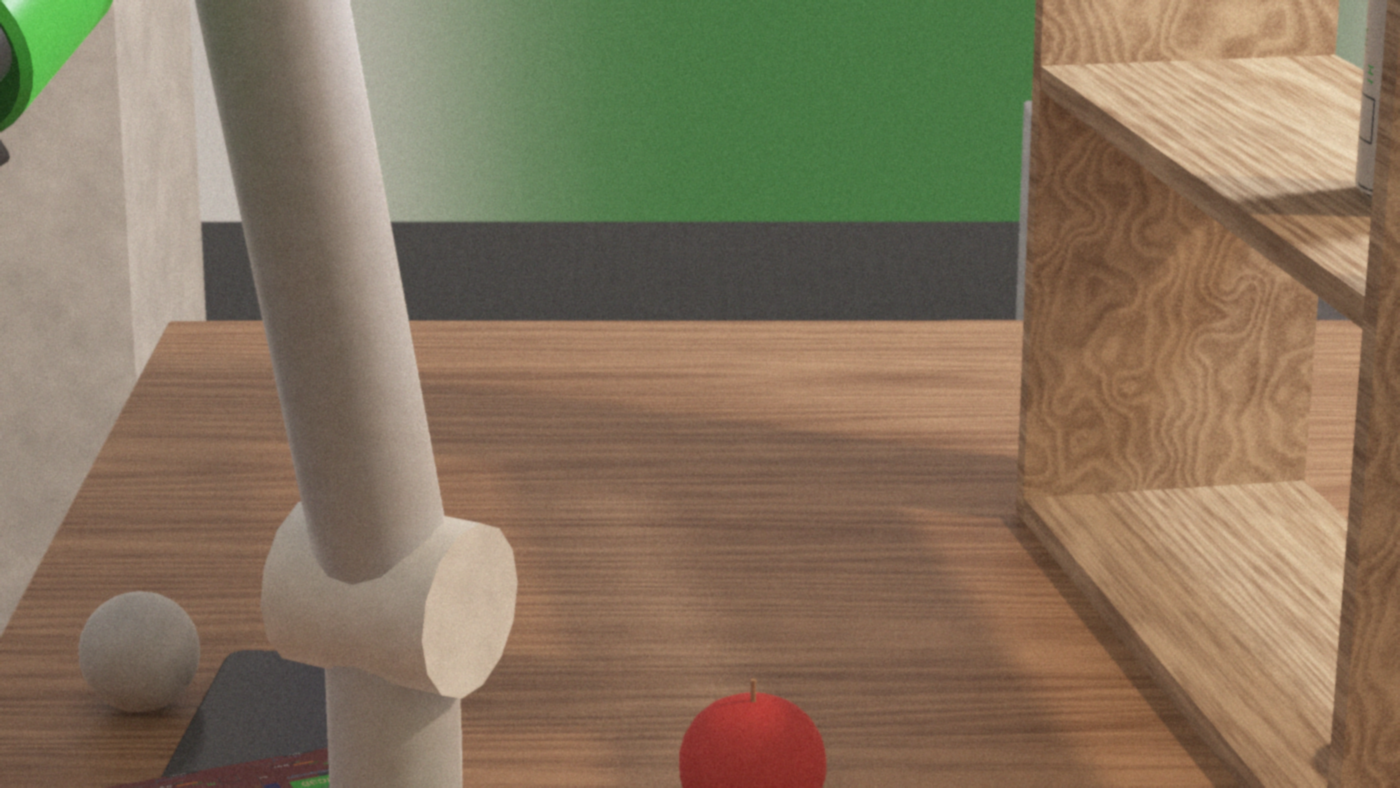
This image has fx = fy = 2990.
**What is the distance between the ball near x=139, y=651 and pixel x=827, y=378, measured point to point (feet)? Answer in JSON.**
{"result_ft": 2.1}

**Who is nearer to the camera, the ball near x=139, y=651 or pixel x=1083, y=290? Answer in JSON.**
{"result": "ball near x=139, y=651"}

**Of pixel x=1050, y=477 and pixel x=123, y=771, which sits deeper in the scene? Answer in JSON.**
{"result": "pixel x=1050, y=477"}

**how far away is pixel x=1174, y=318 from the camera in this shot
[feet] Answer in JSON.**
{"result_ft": 5.4}

